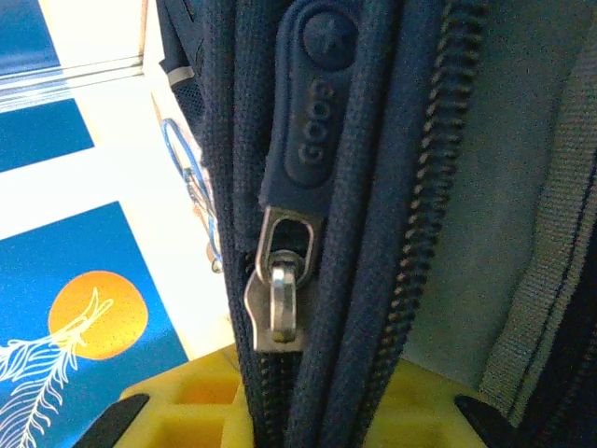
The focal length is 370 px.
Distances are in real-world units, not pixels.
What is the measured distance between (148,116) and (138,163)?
0.101m

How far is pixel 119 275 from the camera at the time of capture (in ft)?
2.257

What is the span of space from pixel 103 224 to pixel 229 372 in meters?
0.704

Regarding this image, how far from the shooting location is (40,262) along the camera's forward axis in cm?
63.5

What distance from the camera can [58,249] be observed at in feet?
2.129

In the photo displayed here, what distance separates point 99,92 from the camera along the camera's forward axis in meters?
0.698

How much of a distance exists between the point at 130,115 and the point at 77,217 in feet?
0.726

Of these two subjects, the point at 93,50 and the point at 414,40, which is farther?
the point at 93,50

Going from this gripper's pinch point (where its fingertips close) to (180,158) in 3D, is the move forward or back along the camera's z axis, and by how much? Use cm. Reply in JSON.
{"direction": "forward", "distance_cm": 59.7}

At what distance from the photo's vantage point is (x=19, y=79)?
61.7cm

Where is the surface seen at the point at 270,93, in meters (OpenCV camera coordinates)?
(-0.004, -0.018, 0.051)

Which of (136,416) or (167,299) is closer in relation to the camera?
(136,416)

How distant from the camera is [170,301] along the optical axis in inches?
28.44

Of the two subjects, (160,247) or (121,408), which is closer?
(121,408)

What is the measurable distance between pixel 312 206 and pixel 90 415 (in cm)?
77.7

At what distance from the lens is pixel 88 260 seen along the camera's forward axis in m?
0.667

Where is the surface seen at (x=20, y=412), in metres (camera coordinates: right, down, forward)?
(-0.458, 0.311, 0.602)

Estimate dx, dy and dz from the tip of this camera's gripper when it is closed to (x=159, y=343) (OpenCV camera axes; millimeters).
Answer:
(-266, 197, 613)

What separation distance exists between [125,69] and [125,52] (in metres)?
0.051

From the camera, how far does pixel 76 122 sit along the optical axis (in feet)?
2.222

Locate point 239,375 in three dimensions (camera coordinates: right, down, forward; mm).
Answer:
(-11, 30, 71)

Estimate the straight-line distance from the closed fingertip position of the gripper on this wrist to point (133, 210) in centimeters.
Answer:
69.4

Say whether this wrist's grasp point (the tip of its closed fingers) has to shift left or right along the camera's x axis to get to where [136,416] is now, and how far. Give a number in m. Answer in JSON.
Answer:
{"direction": "left", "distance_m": 0.027}

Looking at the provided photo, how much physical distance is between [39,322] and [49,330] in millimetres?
22

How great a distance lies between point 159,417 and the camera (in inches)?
2.28
